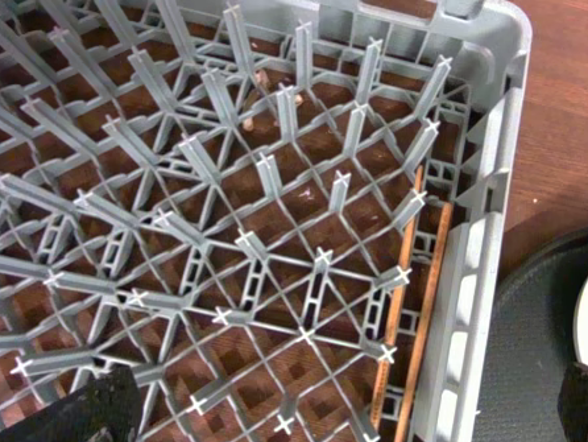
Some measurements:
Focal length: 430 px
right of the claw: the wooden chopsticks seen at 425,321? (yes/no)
Yes.

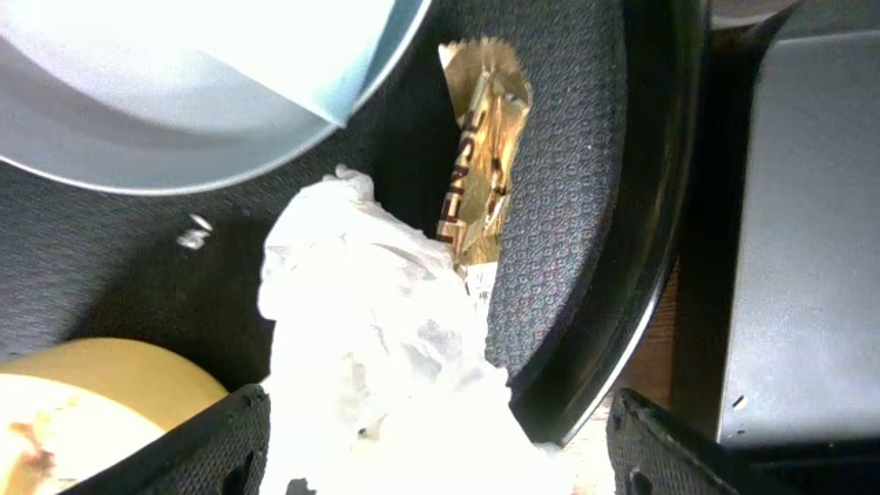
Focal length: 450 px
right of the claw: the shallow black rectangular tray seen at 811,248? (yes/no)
Yes.

